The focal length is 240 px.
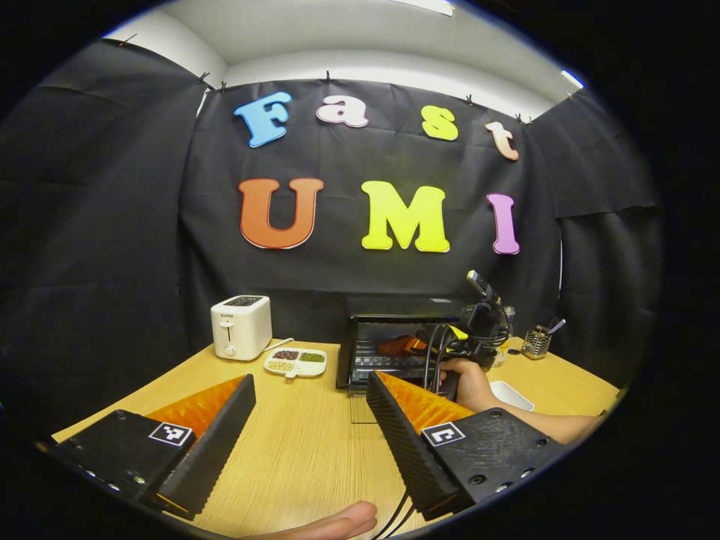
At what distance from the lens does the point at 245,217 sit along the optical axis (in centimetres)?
76.1

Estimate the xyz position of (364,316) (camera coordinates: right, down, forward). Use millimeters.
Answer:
(11, 99, 447)

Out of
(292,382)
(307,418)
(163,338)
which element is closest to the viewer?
(307,418)

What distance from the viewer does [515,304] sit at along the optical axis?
3.039ft

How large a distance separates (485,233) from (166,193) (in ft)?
4.028

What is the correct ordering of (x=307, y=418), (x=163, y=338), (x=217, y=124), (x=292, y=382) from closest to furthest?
(x=307, y=418)
(x=292, y=382)
(x=163, y=338)
(x=217, y=124)

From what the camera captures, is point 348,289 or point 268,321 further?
point 348,289

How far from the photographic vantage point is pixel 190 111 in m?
0.589

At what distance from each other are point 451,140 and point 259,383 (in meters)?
1.262

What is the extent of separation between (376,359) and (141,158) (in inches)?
39.30

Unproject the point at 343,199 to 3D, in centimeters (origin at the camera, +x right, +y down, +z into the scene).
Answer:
(-5.4, -29.2, 83.7)

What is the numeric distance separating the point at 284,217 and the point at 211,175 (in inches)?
13.82

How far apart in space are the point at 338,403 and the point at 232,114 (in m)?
1.242

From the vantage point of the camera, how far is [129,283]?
1.517ft

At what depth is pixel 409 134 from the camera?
875 millimetres

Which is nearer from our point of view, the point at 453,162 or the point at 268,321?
the point at 268,321

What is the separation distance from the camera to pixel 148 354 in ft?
1.674

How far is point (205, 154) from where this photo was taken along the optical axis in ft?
2.247

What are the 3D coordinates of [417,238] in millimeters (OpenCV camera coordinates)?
(219, -134, 880)

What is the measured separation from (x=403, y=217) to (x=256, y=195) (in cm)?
54.7

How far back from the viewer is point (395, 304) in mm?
569

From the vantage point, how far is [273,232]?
78.7 centimetres

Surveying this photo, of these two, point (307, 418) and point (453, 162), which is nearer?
point (307, 418)
